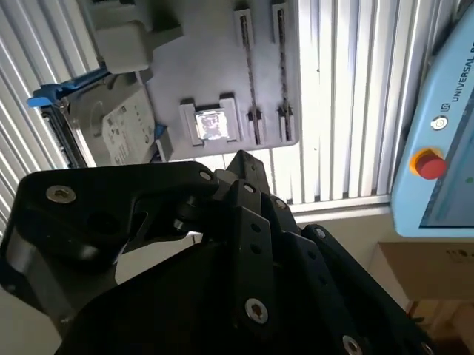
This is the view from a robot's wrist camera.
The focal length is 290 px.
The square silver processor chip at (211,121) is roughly 0.035 m across.
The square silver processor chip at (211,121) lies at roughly 0.341 m from the camera.
